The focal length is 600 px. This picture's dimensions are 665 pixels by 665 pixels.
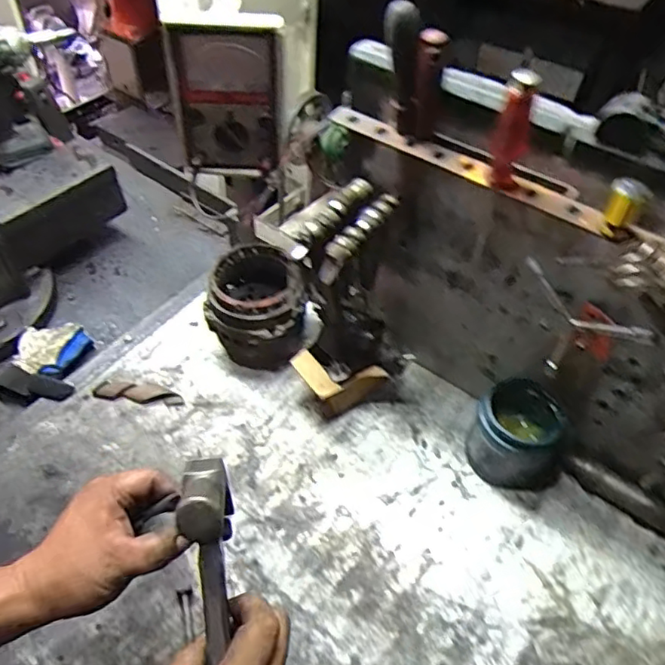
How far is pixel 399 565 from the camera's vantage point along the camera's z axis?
653mm

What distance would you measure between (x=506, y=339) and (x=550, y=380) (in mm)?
64

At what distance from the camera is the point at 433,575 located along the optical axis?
25.60 inches

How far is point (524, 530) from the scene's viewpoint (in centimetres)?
68.5

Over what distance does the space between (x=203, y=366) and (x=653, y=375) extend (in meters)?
0.530

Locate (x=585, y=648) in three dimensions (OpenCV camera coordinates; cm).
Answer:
(24.8, 30.9, 61.4)

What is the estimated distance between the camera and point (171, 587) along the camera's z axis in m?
0.621

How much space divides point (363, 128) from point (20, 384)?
556 mm

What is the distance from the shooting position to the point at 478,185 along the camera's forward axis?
0.532 meters

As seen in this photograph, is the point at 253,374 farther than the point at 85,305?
No

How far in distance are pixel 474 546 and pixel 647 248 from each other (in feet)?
1.233

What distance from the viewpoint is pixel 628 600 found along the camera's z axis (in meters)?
0.643

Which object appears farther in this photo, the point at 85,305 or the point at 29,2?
the point at 29,2

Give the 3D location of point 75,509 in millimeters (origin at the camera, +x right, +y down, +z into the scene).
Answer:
(-197, 135, 451)

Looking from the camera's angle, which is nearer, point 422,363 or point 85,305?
point 422,363

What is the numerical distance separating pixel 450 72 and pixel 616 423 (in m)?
0.411

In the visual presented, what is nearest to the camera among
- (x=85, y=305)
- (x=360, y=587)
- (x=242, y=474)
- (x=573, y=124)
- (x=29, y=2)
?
(x=573, y=124)

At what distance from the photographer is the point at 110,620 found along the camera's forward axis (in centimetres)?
60.0

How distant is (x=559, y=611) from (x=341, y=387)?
0.322 m

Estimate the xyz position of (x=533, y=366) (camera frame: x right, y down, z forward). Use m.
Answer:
(0.223, 0.037, 0.682)

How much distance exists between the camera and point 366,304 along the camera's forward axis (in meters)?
0.811

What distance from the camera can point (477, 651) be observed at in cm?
60.5

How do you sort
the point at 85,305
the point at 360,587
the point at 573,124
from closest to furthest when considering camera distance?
the point at 573,124 < the point at 360,587 < the point at 85,305
